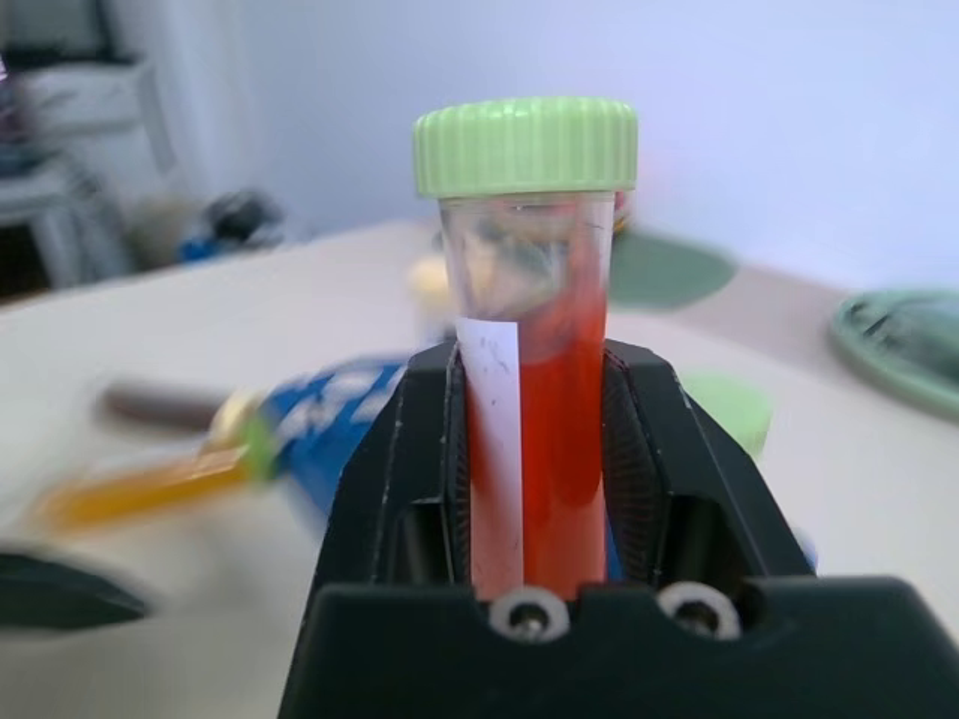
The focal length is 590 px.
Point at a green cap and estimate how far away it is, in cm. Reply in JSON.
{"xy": [534, 143], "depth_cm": 7.4}
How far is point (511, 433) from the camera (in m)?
0.090
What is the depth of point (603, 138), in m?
0.076
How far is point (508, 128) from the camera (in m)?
0.074
